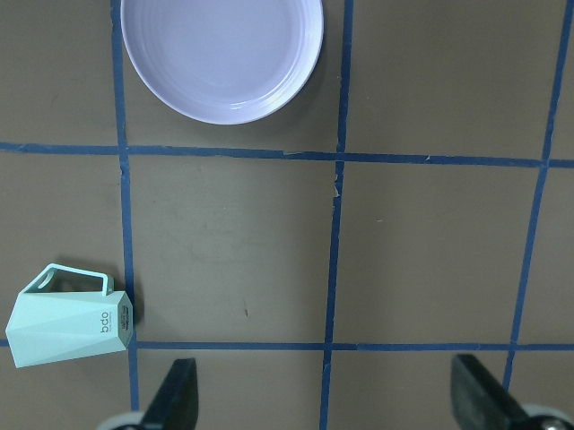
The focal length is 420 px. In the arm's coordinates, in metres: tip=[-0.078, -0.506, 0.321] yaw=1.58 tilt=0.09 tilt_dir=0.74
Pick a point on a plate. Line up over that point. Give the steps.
Plate: at (226, 62)
Where the gripper would land: (285, 216)
Gap right in the image ≈ -0.059 m
Gap up in the image ≈ 0.172 m
Image right, in the arm's axes = (cos(yaw), sin(yaw)) = (cos(1.58), sin(1.58)) = (-0.009, 1.000)
Image up, in the arm's axes = (-sin(yaw), cos(yaw)) = (-1.000, -0.009)
Move = gap right · image right + gap up · image up = -0.059 · (-0.009, 1.000) + 0.172 · (-1.000, -0.009) = (-0.171, -0.061) m
Goal = tip + move = (-0.078, -0.506) + (-0.171, -0.061) = (-0.249, -0.567) m
Length of the move = √((-0.171)² + (-0.061)²) = 0.182 m
Lined up already (within 0.02 m)? 0.182 ≥ 0.02, so no
